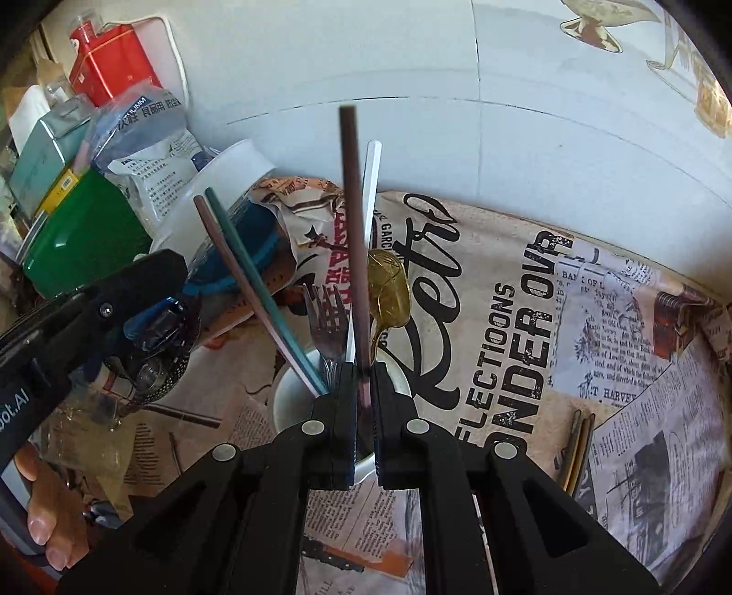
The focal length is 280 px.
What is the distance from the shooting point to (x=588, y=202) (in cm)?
20.0

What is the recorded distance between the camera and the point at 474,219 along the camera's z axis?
258 mm

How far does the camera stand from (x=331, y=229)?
0.37 meters

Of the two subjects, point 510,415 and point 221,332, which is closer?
point 510,415

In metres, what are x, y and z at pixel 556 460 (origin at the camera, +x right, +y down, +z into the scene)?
(0.172, 0.137, 0.172)

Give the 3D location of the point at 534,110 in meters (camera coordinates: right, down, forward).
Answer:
(0.149, -0.162, 0.163)

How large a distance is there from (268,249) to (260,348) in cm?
11.1

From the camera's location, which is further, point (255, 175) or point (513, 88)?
point (255, 175)

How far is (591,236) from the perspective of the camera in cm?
22.7

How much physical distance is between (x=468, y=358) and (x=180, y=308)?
0.32 metres

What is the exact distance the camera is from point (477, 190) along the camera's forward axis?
0.26 meters

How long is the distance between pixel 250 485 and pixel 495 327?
0.830 ft

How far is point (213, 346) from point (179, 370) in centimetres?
5.9

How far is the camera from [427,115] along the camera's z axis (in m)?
0.22

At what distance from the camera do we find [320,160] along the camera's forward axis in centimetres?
31.7

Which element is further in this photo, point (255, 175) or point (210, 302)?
point (210, 302)

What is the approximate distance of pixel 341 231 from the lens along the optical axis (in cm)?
36.1

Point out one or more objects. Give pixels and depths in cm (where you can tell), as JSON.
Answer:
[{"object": "newspaper-print cloth", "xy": [525, 320], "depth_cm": 24.7}, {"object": "teal chopstick", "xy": [256, 274]}, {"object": "gold spoon", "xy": [389, 288], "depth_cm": 14.3}, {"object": "dark brown chopstick", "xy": [351, 219]}, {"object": "white cup", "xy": [287, 393], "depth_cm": 17.6}, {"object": "white chopstick", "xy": [368, 196]}]
